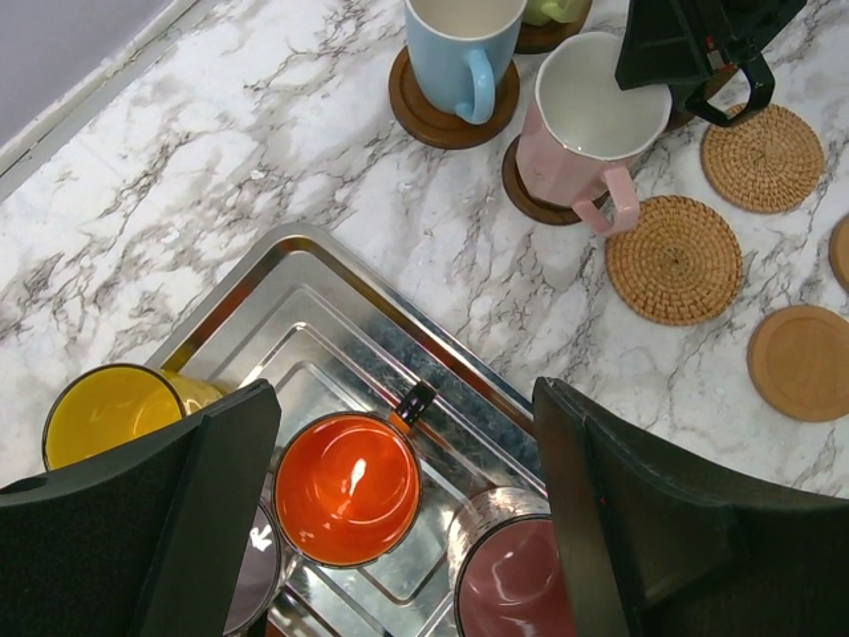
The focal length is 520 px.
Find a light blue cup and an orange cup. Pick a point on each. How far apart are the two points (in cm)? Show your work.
Light blue cup: pixel (460, 40), depth ≈ 32.6 cm
Orange cup: pixel (349, 471), depth ≈ 35.4 cm
Offset across the image ≈ 28.9 cm
Depth offset = 35.4 − 32.6 = 2.8 cm
Straight-line distance = √(offset across the image² + depth offset²) = √(28.9² + 2.8²) = 29.0 cm
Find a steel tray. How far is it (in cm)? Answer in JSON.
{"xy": [301, 317], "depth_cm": 40.6}
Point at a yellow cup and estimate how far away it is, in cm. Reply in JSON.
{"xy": [116, 404], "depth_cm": 34.8}
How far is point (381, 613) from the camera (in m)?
0.37
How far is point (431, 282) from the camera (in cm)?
41.2
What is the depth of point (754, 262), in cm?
41.4
